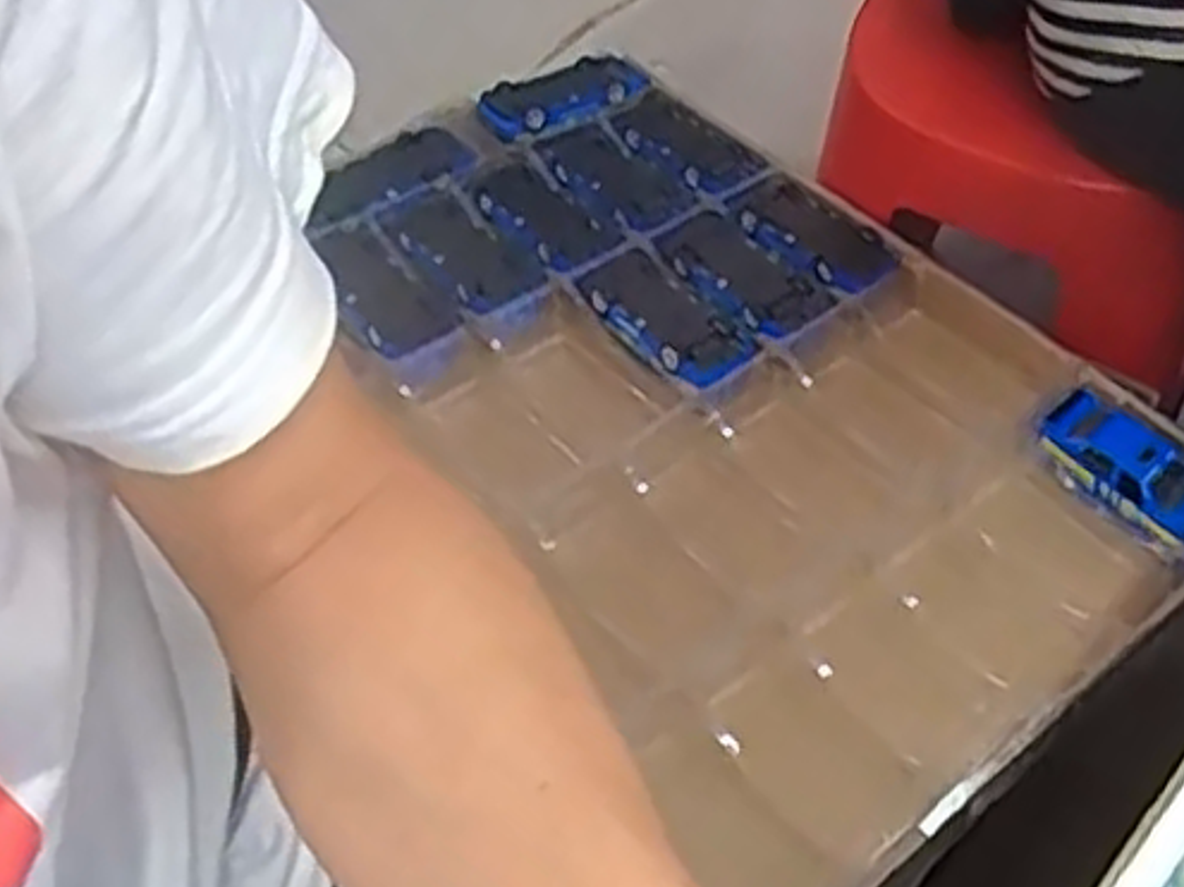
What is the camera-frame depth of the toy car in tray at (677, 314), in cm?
92.3
